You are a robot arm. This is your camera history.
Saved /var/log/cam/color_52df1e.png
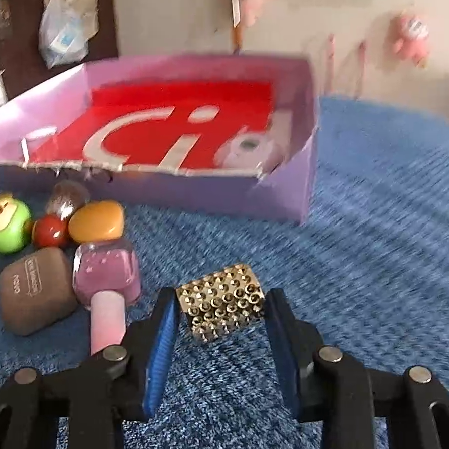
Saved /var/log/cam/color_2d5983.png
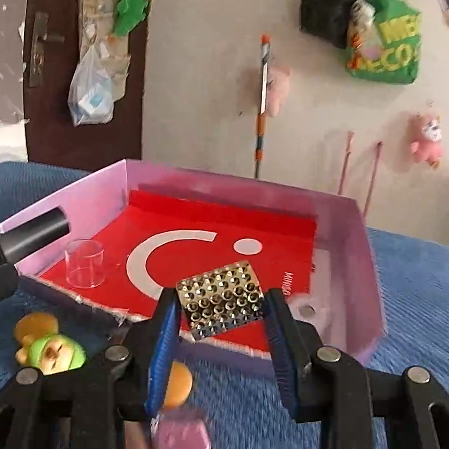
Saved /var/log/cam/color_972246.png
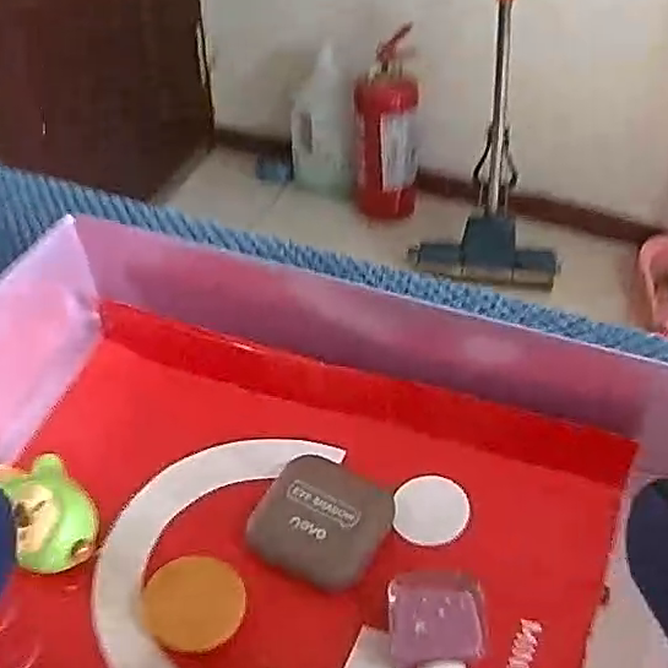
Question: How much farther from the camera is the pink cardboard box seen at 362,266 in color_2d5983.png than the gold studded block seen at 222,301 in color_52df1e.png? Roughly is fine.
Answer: 14 cm

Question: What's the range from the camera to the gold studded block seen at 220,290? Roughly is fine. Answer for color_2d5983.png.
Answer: 11 cm

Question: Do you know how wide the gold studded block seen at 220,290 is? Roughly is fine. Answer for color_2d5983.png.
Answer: 3 cm

